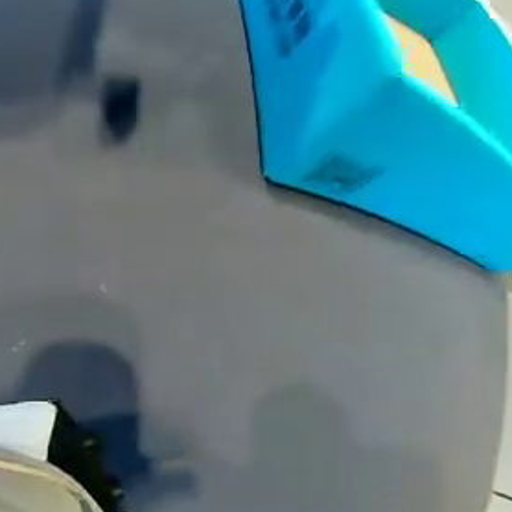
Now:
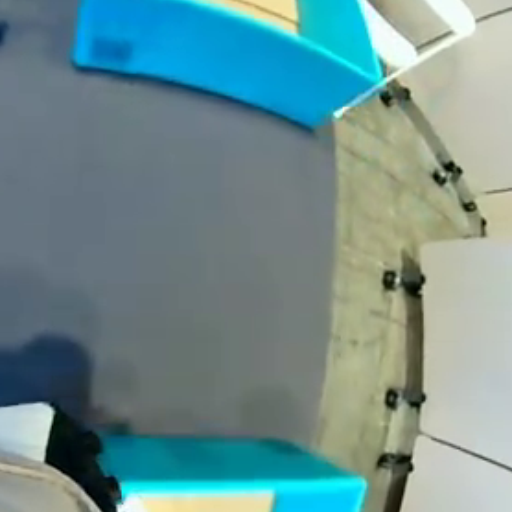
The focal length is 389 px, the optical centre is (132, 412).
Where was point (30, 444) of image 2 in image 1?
moved
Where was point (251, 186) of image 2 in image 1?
[456, 377]
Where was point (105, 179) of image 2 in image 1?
[332, 401]
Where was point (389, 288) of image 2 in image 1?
hidden
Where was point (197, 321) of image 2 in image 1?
out of view
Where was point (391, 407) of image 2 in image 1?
hidden
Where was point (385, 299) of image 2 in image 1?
hidden
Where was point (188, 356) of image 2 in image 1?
out of view
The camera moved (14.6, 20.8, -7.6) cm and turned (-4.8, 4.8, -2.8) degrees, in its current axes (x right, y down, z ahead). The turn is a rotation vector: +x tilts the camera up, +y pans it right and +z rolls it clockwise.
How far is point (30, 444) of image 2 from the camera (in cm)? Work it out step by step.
In image 1: it moved, so can't triangulate
Estimated depth ≈ 11.3 cm
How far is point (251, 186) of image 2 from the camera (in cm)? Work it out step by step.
In image 1: (456, 377)
Lens distortion: too large to triangulate
Estimated depth ≈ 36.2 cm
